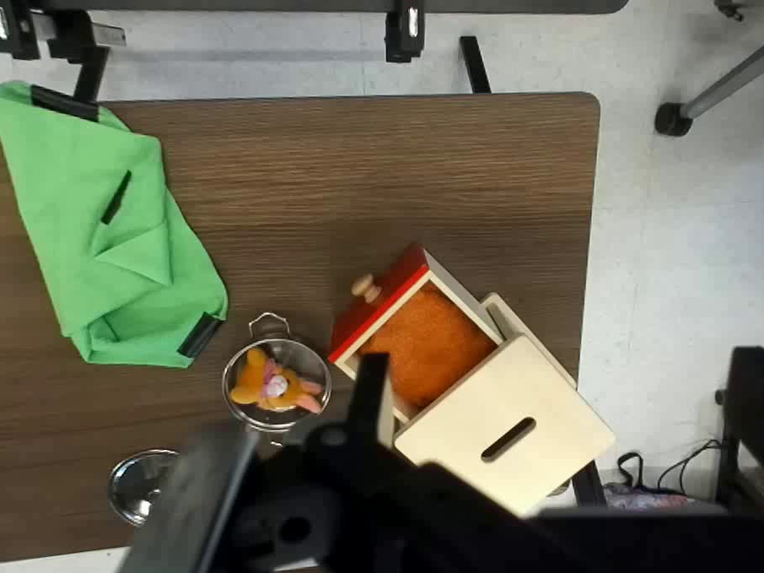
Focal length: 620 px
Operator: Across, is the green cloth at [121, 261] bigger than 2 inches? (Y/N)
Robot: Y
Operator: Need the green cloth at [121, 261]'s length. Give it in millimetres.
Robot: My estimate is 239 millimetres.
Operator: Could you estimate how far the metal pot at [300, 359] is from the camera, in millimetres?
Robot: The depth is 586 millimetres.
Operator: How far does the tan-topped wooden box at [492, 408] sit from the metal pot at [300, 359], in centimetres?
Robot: Somewhere around 19 centimetres.
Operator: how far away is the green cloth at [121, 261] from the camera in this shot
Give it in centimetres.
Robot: 52 centimetres.
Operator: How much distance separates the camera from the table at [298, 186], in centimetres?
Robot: The depth is 54 centimetres.
